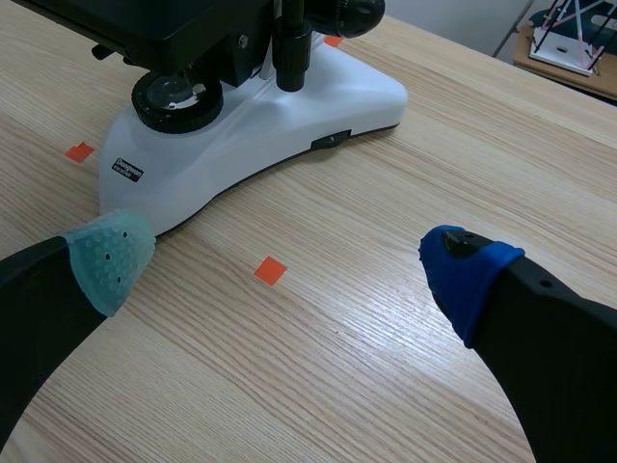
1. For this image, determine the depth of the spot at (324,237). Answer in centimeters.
About 32 cm.
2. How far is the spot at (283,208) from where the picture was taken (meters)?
About 0.33 m.
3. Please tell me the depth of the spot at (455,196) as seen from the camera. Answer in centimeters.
About 35 cm.
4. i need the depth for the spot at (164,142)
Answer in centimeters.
About 27 cm.
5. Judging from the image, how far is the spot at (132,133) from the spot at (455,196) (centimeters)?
About 28 cm.
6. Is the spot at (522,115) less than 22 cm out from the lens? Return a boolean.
False
